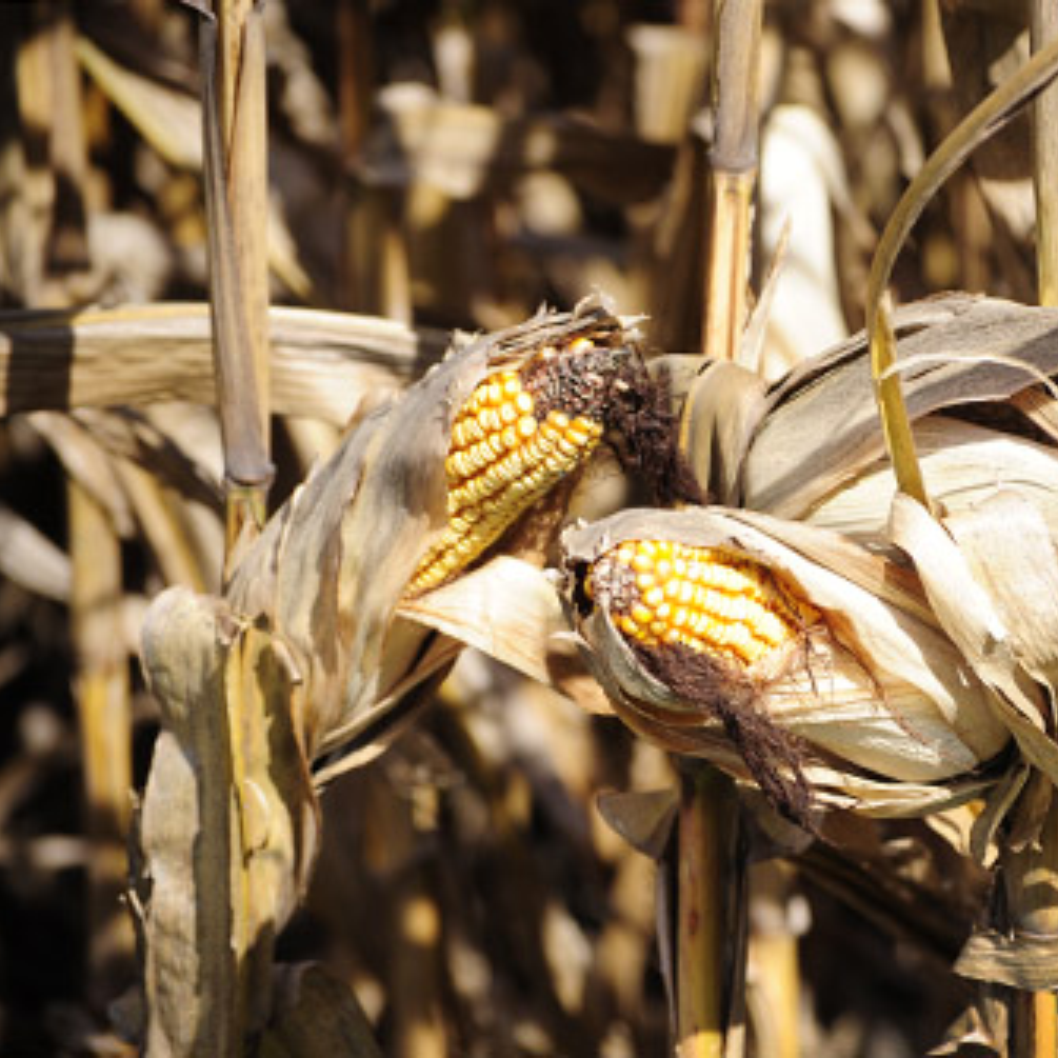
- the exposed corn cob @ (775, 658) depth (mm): 836
